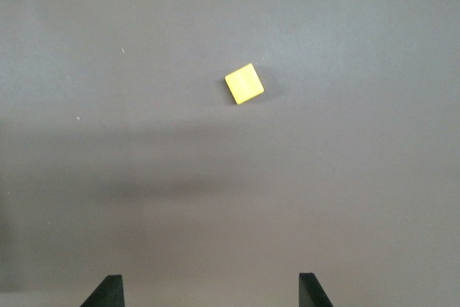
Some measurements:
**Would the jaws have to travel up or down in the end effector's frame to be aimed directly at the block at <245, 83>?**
Up

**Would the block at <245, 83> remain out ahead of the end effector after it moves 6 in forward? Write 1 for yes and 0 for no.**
1

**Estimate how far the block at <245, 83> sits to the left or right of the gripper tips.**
Right by 37 mm

